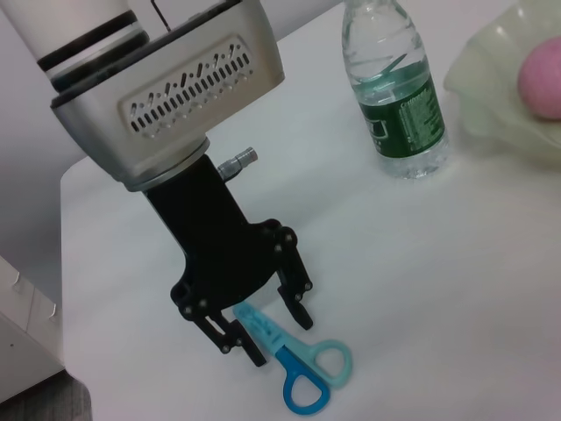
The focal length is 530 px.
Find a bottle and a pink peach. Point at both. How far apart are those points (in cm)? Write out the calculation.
Bottle: at (394, 97), depth ≈ 40.0 cm
Pink peach: at (543, 79), depth ≈ 40.4 cm
Difference in the image plane ≈ 11.3 cm
Depth difference = 40.4 − 40.0 = 0.4 cm
Straight-line distance = √(difference in the image plane² + depth difference²) = √(11.3² + 0.4²) = 11.3 cm
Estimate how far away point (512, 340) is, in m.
0.319
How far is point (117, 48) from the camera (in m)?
0.256
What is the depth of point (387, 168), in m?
0.480
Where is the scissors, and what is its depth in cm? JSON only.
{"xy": [302, 369], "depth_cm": 35.5}
